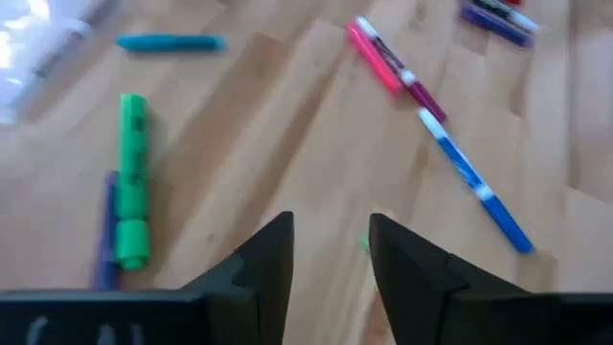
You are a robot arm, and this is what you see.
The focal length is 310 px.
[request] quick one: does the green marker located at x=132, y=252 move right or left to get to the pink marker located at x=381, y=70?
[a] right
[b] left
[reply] a
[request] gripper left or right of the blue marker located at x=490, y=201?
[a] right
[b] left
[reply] b
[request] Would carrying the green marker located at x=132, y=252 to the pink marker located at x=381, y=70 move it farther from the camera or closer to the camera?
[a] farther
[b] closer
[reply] a
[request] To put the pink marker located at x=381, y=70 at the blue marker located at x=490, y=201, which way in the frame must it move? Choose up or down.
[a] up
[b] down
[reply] b
